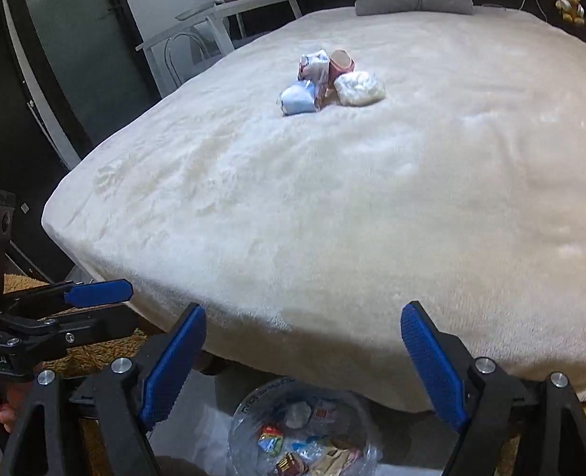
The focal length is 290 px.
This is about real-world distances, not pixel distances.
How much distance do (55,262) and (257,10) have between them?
207.5 cm

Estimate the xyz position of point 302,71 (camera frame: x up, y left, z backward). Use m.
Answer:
(0.211, -0.011, -0.326)

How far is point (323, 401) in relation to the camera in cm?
49.2

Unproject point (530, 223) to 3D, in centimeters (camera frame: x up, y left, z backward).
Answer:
(0.9, -17.1, -15.7)

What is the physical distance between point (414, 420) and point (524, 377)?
0.421 metres

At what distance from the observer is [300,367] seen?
0.243 meters

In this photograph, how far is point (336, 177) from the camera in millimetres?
237

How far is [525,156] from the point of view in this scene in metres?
0.185

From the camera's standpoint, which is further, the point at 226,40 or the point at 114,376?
the point at 226,40

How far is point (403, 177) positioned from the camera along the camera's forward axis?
0.214 m

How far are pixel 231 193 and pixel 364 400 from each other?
1.214ft

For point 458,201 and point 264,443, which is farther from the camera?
point 264,443

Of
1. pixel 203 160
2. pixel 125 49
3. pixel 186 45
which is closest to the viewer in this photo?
pixel 203 160

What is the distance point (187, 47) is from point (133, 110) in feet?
1.690

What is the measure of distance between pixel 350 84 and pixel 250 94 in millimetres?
202

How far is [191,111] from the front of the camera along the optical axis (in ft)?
1.577

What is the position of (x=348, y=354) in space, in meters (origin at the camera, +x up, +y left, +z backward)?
(-0.083, -0.039, -0.193)

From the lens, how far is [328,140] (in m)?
0.261

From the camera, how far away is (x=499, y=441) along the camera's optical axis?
3.9 centimetres

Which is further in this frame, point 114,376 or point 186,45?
point 186,45

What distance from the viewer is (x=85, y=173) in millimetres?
428

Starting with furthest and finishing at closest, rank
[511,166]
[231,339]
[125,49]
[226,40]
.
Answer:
1. [125,49]
2. [226,40]
3. [231,339]
4. [511,166]

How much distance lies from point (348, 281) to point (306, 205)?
7.6 centimetres
